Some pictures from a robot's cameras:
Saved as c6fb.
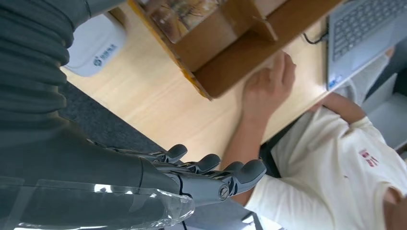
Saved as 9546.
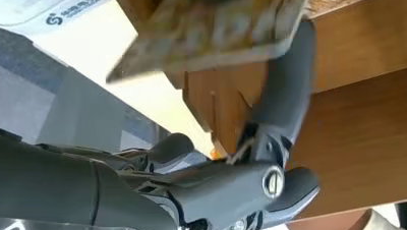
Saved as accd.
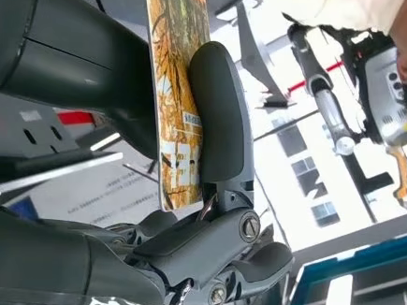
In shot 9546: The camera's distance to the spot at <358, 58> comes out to 21 centimeters.
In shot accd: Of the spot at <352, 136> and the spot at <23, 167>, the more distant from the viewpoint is the spot at <352, 136>.
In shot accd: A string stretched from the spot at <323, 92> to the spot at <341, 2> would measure 112 centimeters.
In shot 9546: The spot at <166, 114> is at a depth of 43 centimeters.
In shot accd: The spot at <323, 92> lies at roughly 174 centimeters from the camera.
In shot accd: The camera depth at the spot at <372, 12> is 69 centimeters.
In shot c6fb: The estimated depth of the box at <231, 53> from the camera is 26 centimeters.
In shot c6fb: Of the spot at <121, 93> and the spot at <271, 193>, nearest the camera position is the spot at <121, 93>.
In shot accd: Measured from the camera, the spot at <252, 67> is 328 centimeters away.
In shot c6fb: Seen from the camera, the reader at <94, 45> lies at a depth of 26 centimeters.
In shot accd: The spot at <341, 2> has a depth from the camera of 66 centimeters.
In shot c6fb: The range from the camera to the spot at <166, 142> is 46 centimeters.
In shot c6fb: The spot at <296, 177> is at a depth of 66 centimeters.
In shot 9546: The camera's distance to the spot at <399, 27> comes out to 20 centimeters.
